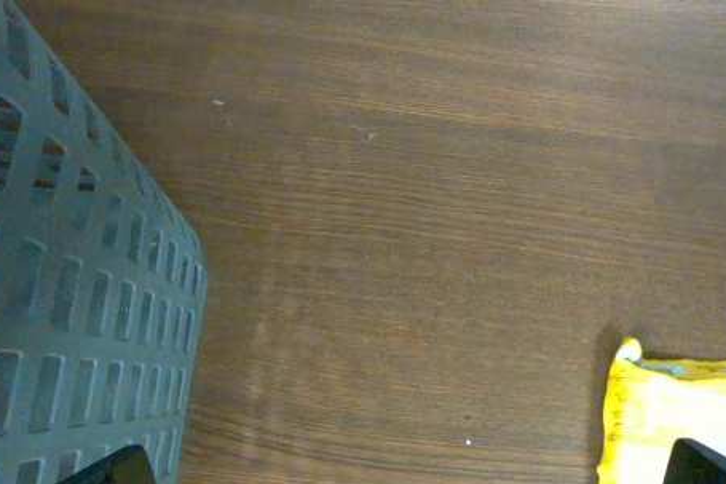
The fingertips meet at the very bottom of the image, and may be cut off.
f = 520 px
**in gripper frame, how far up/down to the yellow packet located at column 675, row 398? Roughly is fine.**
15 centimetres down

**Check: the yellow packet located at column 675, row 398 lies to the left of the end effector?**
no

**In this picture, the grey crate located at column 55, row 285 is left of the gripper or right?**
left

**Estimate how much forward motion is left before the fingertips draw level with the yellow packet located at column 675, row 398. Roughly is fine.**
21 centimetres

